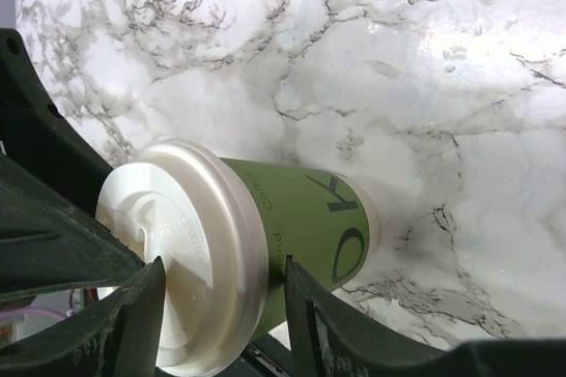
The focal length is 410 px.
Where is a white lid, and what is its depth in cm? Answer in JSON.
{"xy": [174, 204], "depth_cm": 14.1}
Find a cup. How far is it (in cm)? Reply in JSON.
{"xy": [223, 222], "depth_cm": 13.4}
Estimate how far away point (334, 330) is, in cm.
8.4
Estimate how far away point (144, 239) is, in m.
0.157
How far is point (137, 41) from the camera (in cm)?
35.4
